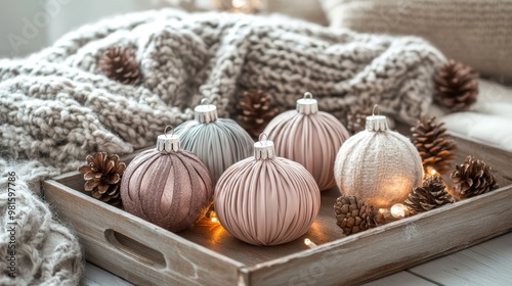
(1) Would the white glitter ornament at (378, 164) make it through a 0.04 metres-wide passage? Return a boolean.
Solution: false
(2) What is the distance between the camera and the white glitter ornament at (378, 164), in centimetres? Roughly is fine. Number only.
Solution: 101
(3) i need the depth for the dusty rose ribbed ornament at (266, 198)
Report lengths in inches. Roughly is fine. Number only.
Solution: 38
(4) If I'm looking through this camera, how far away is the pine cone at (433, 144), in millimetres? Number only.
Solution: 1113
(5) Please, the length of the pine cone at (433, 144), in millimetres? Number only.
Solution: 59
